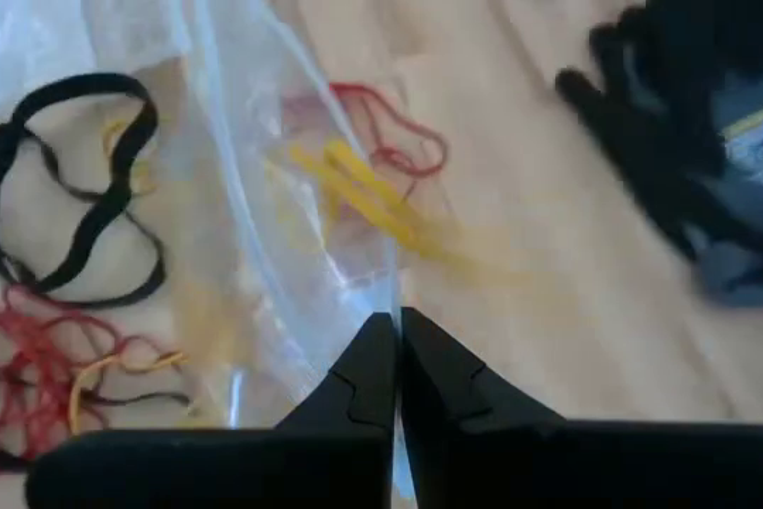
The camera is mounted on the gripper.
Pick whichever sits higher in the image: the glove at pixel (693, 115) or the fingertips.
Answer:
In the image, the glove at pixel (693, 115) appears higher than the fingertips.
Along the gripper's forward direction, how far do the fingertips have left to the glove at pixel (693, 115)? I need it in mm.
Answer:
183 mm along the approach axis.
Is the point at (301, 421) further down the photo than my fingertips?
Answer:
Yes.
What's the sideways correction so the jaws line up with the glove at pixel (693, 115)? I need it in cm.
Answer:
My estimate is 19.1 cm to the right.
